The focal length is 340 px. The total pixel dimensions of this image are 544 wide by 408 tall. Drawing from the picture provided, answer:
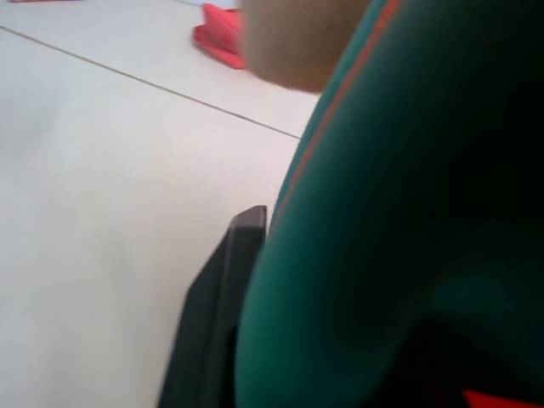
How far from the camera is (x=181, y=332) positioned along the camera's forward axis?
0.060 m

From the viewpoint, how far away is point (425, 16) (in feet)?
0.141

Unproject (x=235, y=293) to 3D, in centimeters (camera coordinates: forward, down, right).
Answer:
(6.3, 1.7, -0.6)

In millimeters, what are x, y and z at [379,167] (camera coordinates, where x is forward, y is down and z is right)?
(48, -5, 16)

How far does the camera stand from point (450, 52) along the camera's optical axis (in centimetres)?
4.4

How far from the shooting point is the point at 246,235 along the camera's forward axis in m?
0.076

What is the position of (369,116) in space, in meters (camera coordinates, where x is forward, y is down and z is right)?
(0.048, -0.013, 0.015)

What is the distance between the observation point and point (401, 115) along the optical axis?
4.6 cm

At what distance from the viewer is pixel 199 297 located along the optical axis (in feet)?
0.212

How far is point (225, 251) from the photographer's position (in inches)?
2.83

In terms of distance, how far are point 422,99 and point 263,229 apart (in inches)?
1.75

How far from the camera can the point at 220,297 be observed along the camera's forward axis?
0.206 feet

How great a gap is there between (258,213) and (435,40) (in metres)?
0.058

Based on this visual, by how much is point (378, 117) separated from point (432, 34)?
0.012 m

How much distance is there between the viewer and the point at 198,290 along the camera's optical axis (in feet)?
0.217
